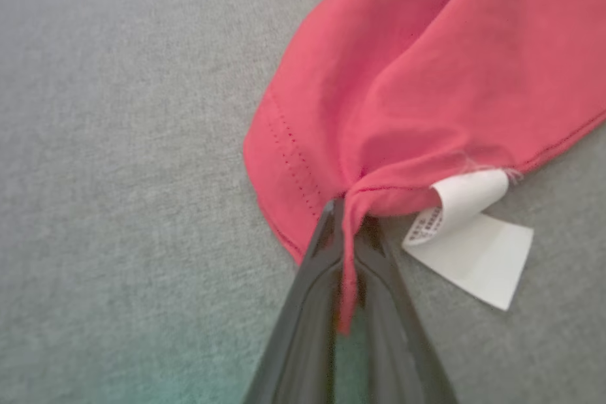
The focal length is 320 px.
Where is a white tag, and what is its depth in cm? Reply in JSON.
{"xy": [470, 246], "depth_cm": 9.7}
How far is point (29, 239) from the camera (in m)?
0.093
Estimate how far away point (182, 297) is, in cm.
8.7
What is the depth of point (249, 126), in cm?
11.9
